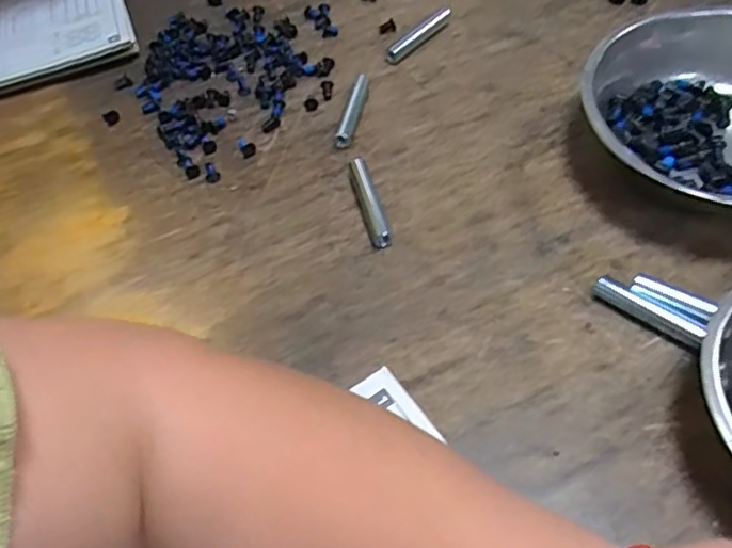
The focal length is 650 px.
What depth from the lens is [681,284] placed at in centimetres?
46.2

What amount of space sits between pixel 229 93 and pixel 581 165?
33.6cm

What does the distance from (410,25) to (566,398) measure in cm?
43.9

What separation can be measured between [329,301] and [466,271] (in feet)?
0.344

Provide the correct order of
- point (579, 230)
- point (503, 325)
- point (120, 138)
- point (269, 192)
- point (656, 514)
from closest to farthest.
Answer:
point (656, 514) → point (503, 325) → point (579, 230) → point (269, 192) → point (120, 138)

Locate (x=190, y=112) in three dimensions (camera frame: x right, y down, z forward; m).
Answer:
(-0.166, -0.153, 0.615)

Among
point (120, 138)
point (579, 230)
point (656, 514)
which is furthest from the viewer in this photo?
point (120, 138)

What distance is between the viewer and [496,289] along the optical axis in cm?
47.3

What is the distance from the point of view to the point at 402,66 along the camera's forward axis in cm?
64.4

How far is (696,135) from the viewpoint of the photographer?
531 mm

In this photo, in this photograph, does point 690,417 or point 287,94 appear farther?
point 287,94

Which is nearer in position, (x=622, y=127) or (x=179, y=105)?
(x=622, y=127)

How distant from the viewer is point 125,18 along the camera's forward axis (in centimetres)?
72.5

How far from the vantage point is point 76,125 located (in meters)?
0.625

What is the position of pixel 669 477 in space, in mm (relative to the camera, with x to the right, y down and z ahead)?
(179, 120, 382)

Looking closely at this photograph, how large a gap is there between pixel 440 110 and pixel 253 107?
178 millimetres

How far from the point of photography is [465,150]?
564 mm

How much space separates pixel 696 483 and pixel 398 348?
0.197 m

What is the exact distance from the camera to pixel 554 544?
0.826 ft

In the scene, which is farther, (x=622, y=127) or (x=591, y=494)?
(x=622, y=127)

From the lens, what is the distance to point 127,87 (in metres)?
0.651

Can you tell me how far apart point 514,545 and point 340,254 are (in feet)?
0.968

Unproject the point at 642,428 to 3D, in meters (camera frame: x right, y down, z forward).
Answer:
(0.171, 0.095, 0.400)
